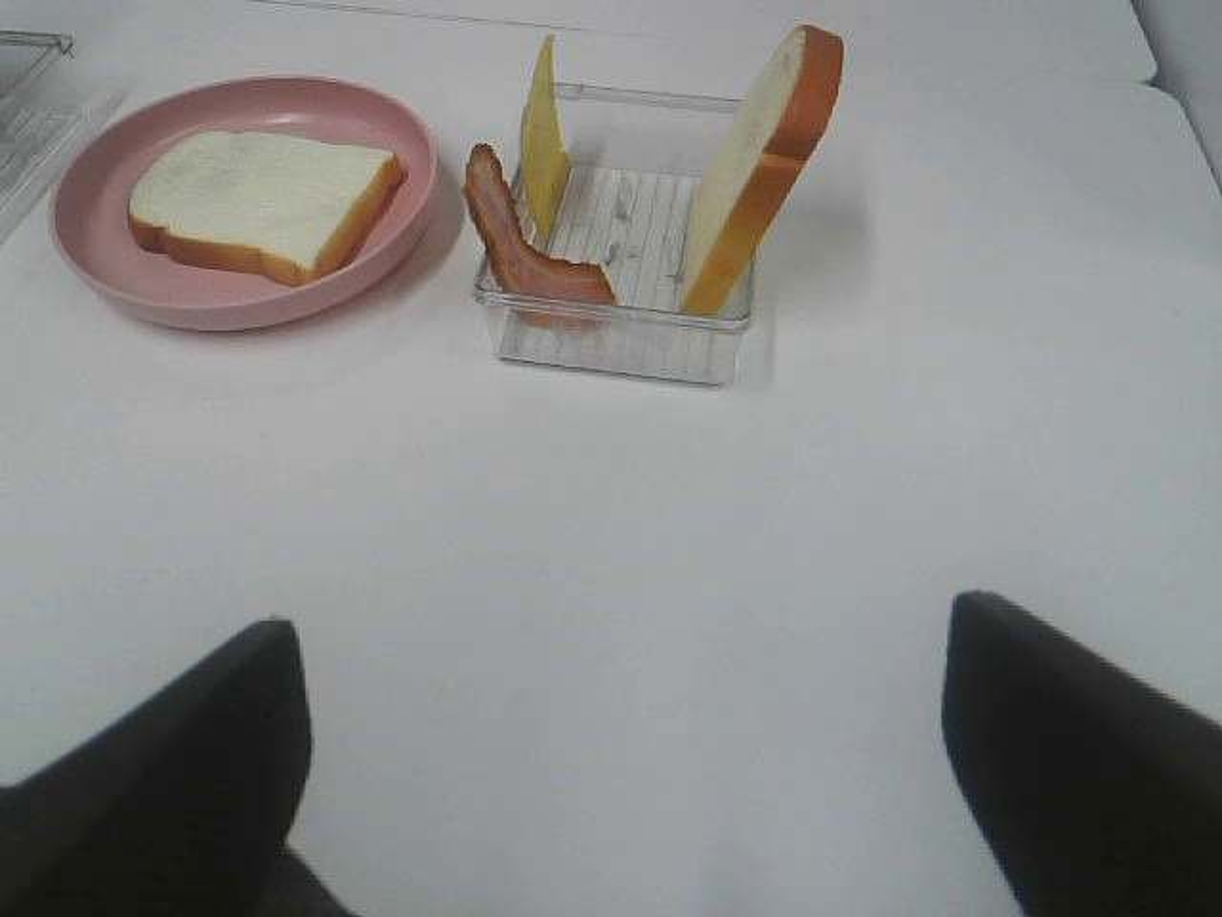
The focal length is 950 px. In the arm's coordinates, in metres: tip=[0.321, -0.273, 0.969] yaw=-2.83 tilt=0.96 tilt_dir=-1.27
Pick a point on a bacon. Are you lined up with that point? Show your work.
Bacon: at (527, 272)
Where the gripper would land if lowered vertically: below the image
Offset right in the image ≈ -0.031 m
Offset up in the image ≈ 0.283 m
Image right, in the arm's axes = (cos(yaw), sin(yaw)) = (cos(-2.83), sin(-2.83)) = (-0.952, -0.307)
Image up, in the arm's axes = (-sin(yaw), cos(yaw)) = (0.307, -0.952)
Move = offset right × image right + offset up × image up = -0.031 × (-0.952, -0.307) + 0.283 × (0.307, -0.952) = (0.116, -0.260) m
Goal = tip + move = (0.321, -0.273) + (0.116, -0.260) = (0.437, -0.533) m
Length of the move = √(0.116² + (-0.260)²) = 0.285 m
Lined up (within 0.02 m)? 0.285 ≥ 0.02, so no
